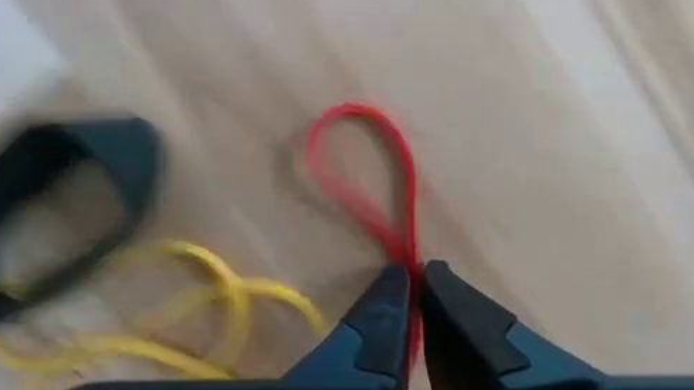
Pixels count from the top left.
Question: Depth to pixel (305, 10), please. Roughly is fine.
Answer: 10cm

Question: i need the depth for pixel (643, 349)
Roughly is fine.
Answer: 11cm

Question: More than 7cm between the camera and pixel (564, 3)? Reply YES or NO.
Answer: YES

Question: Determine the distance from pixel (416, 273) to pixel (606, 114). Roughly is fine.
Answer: 6cm

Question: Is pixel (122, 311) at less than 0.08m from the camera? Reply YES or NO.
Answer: NO

